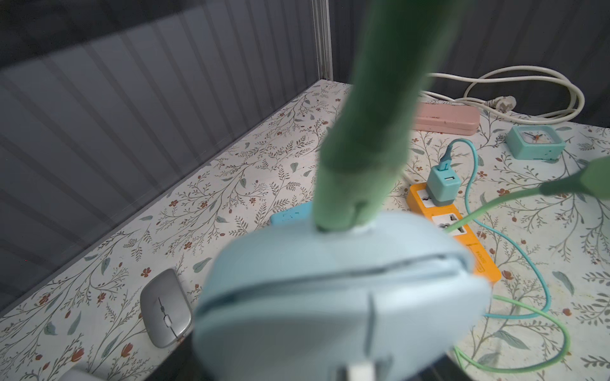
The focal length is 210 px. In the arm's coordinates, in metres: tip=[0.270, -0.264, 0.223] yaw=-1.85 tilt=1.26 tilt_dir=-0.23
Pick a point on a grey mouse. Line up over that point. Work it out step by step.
Grey mouse: pixel (164, 304)
Going straight down, the gripper lands at: (305, 310)
Error right in the image ≈ -0.230 m
Error up in the image ≈ 0.074 m
Image right, in the arm's axes = (cos(yaw), sin(yaw)) = (cos(-1.85), sin(-1.85)) = (-0.276, -0.961)
Image up, in the arm's axes = (-sin(yaw), cos(yaw)) = (0.961, -0.276)
Move = error right × image right + error up × image up = -0.230 × (-0.276, -0.961) + 0.074 × (0.961, -0.276) = (0.135, 0.201) m
Goal = tip + move = (0.270, -0.264) + (0.135, 0.201) = (0.405, -0.063) m
Distance to move = √(0.135² + 0.201²) = 0.242 m
Lined up before the move (within 0.02 m)? 0.242 ≥ 0.02, so no
